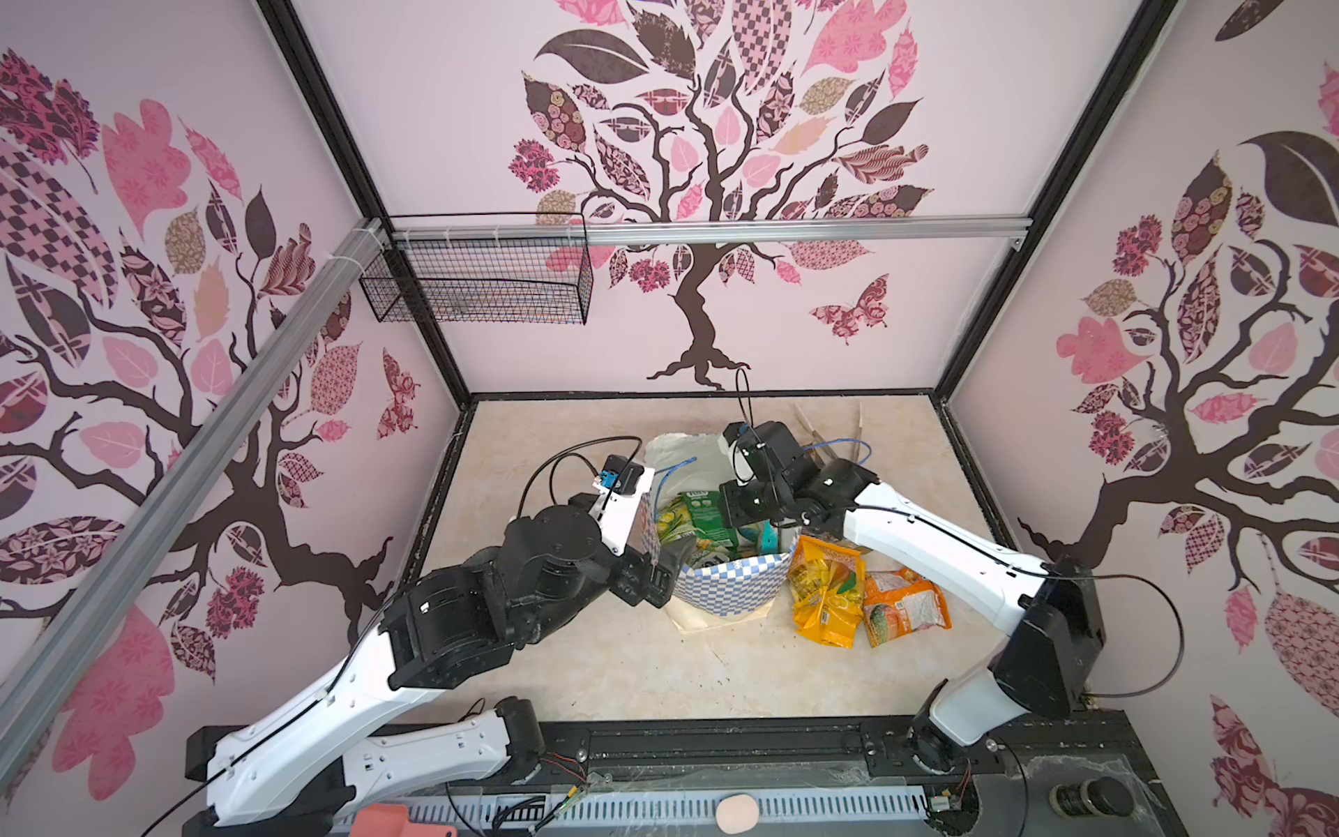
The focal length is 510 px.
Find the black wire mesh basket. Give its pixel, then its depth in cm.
(492, 264), 95.7 cm
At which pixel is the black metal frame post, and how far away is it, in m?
(331, 111), 0.768 m
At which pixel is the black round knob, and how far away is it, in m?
(1106, 794), 0.637 m
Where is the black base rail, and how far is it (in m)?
(996, 794), 0.726 m
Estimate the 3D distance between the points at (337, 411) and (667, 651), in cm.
67.9
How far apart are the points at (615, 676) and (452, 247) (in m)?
0.819
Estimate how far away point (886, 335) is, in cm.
117.8
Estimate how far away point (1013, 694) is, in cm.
48.0
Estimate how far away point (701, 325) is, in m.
1.141
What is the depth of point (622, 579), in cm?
51.2
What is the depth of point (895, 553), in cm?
53.1
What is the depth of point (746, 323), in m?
1.147
